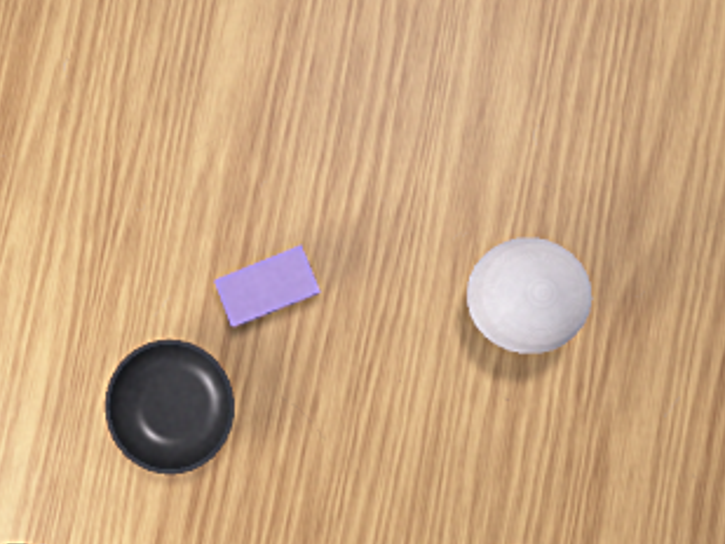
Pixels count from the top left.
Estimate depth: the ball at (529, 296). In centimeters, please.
39.3 cm

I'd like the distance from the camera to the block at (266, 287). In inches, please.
17.1 in

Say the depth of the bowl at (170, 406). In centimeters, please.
44.1 cm

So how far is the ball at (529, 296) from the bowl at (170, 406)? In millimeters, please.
214 mm

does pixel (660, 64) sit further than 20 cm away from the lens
yep

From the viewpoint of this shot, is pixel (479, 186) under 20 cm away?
nope

